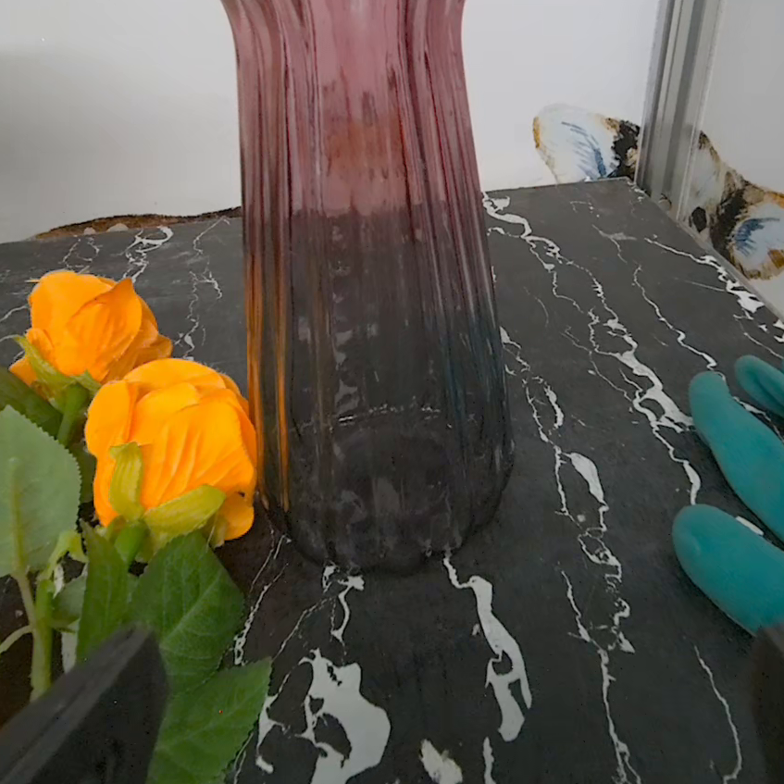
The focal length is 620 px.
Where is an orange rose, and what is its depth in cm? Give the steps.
Location: (92, 334)
Endpoints: (88, 378), (102, 278)
Size in pixels = √((102 − 88)² + (378 − 278)²) = 101 px
Actual size ≈ 4.6 cm
Depth = focal length × actual size / size in pixels = 620 × 4.6 / 101 = 28.2 cm
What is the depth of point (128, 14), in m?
0.427
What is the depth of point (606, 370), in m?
0.321
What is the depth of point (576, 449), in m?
0.278
